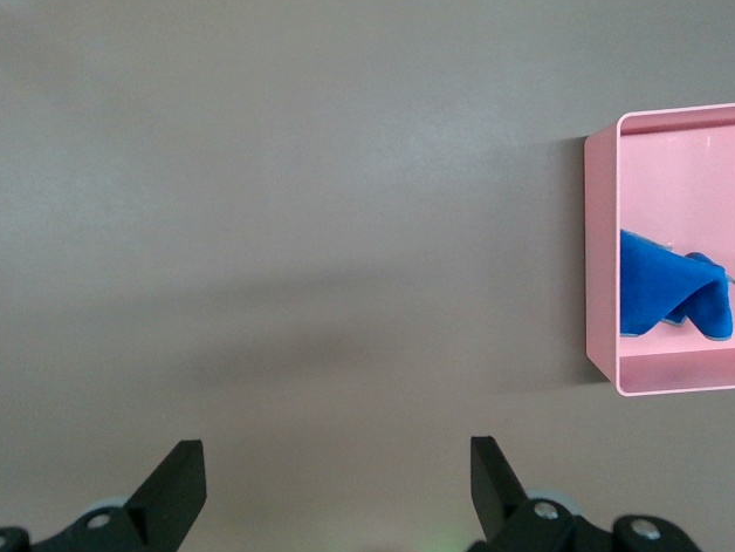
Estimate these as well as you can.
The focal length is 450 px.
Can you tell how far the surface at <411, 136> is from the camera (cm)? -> 58.7
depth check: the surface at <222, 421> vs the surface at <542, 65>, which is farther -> surface at <222, 421>
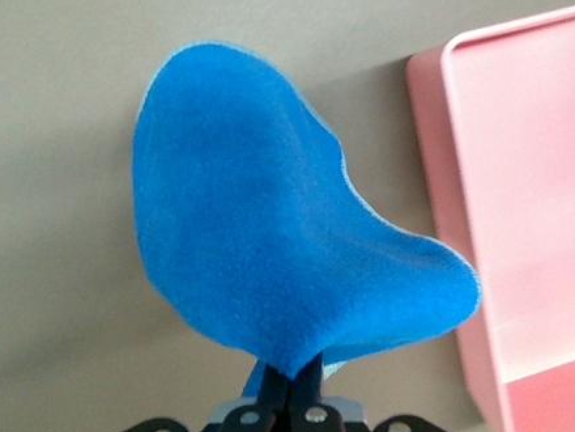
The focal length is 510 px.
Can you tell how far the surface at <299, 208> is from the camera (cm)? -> 17.2
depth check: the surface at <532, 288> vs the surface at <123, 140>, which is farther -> surface at <532, 288>
